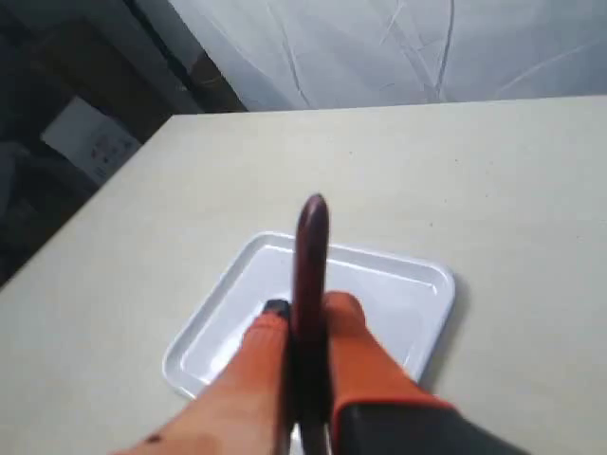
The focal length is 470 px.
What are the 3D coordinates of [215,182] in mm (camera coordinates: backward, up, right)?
(-702, 37, -130)

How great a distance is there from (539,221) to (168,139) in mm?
711

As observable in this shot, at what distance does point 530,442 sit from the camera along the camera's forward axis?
0.954 feet

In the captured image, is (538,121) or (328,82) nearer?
(538,121)

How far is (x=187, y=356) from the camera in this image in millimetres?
479

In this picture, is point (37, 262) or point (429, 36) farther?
point (37, 262)

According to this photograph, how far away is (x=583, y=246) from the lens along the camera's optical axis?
0.36m

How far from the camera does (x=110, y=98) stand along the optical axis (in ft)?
5.15

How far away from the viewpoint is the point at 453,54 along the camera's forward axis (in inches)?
24.93

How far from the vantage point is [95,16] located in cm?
157.5

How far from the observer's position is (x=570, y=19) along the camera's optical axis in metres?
0.52

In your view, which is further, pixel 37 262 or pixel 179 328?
pixel 37 262

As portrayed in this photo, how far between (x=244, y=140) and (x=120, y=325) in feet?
1.09

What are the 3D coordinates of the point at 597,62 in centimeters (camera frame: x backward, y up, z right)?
(-53.8, 16.5, 33.6)

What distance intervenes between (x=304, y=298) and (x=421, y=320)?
0.31m

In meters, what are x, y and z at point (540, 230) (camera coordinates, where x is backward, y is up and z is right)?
(-0.385, -0.019, 0.194)

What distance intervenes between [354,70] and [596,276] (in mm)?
509

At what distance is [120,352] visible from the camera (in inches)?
21.20

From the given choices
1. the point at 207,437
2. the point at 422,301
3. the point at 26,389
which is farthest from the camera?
the point at 26,389

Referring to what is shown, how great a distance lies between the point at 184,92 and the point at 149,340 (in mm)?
658

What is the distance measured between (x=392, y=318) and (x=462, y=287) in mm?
63

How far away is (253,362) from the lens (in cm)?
8.7

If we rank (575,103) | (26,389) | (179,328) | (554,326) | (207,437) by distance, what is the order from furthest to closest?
(26,389)
(179,328)
(575,103)
(554,326)
(207,437)
